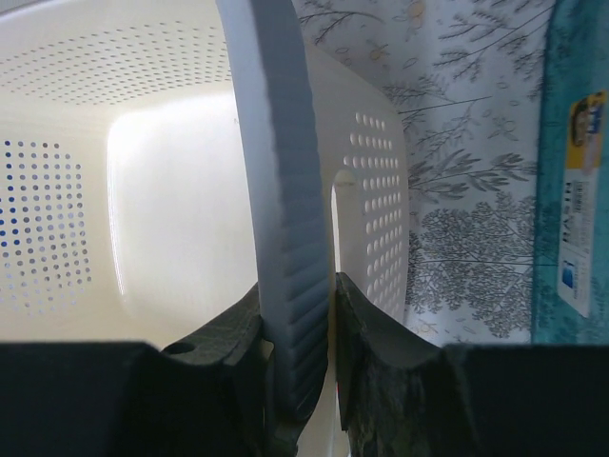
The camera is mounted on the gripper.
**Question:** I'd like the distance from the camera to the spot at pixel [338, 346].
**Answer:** 0.117 m

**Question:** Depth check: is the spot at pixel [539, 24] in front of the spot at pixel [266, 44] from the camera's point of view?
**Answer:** no

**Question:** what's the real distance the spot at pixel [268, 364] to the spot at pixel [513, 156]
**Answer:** 0.246 m

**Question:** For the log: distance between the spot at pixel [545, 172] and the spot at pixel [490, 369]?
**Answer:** 0.271 m

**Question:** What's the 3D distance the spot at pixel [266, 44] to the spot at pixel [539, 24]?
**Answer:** 0.247 m

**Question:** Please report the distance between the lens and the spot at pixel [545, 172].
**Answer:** 0.253 m

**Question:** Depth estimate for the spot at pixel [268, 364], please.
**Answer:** 0.094 m

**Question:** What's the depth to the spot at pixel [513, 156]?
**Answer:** 0.263 m

